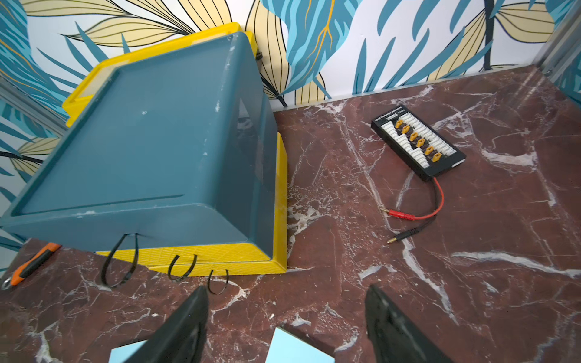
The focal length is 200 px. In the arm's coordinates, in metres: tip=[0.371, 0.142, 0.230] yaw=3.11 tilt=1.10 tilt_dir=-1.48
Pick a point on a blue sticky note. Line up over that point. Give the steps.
Blue sticky note: pixel (289, 349)
Spot straight below the gripper: (323, 322)
Gap right in the picture ~ -0.043 m
Gap up in the picture ~ -0.027 m
Picture right, in the arm's axes = (cos(yaw), sin(yaw)) = (cos(3.11), sin(3.11)) = (-1.000, 0.032)
Picture up, in the arm's axes = (-sin(yaw), cos(yaw)) = (-0.032, -1.000)
Move = gap right * picture right + gap up * picture up = -0.043 * (-1.000, 0.032) + (-0.027) * (-0.032, -1.000) = (0.044, 0.026) m
Target = tip + move = (0.371, 0.142) + (0.044, 0.026) = (0.415, 0.168) m
Length of the move = sqrt(0.044**2 + 0.026**2) = 0.051 m
Lined up before moving (within 0.02 m)? 0.051 >= 0.02, so no
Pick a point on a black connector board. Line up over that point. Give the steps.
Black connector board: pixel (428, 154)
Spot straight below the gripper: (323, 322)
Gap right in the picture ~ 0.192 m
Gap up in the picture ~ 0.211 m
Picture right, in the arm's axes = (cos(yaw), sin(yaw)) = (cos(3.11), sin(3.11)) = (-1.000, 0.032)
Picture up, in the arm's axes = (-sin(yaw), cos(yaw)) = (-0.032, -1.000)
Move = gap right * picture right + gap up * picture up = 0.192 * (-1.000, 0.032) + 0.211 * (-0.032, -1.000) = (-0.199, -0.205) m
Target = tip + move = (0.371, 0.142) + (-0.199, -0.205) = (0.172, -0.063) m
Length of the move = sqrt((-0.199)**2 + (-0.205)**2) = 0.286 m
Lined up before moving (within 0.02 m)? 0.286 >= 0.02, so no
